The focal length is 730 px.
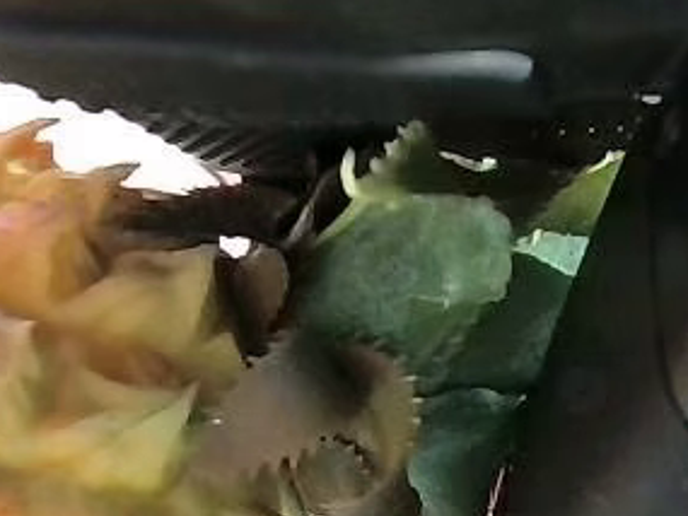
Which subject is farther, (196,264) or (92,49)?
(196,264)

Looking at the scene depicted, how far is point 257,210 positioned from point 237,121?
0.028 meters

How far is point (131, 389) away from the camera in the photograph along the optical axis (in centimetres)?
8.9

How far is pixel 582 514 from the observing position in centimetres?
6.6

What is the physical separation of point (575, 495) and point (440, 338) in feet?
0.079

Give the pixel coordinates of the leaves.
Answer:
(435,290)

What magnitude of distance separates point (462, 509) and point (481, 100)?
0.053 meters

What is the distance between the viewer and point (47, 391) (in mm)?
87

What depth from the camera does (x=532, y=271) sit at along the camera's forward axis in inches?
3.29

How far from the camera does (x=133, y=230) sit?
0.330 ft

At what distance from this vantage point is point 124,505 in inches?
3.51

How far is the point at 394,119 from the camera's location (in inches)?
2.61

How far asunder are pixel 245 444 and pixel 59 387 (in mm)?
21

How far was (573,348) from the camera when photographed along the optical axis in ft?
0.218

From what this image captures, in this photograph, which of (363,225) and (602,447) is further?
(363,225)

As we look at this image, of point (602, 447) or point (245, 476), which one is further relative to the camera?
point (245, 476)

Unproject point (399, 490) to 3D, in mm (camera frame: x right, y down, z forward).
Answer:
(6, 28, 86)

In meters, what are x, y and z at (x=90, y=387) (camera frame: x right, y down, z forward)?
(-0.028, 0.015, 0.088)
